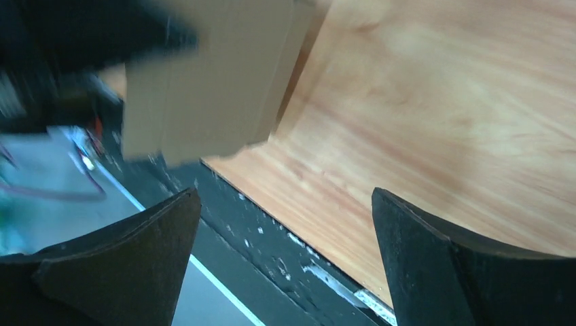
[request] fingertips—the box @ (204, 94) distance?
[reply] Approximately 4.1in
